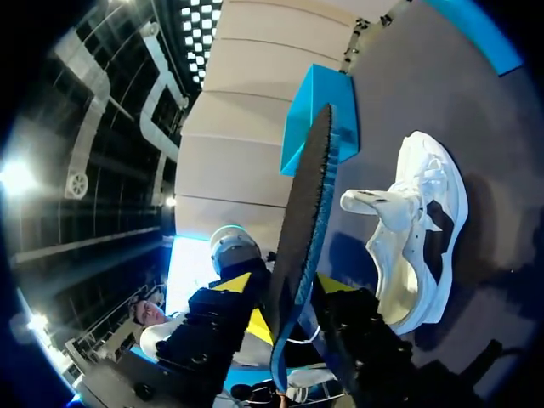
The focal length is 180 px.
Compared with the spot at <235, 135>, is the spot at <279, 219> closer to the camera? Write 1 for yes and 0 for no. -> 0
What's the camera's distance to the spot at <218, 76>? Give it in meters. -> 1.727
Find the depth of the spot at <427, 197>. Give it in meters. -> 0.162
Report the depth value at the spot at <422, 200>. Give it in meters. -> 0.155
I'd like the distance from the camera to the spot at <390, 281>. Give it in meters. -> 0.201
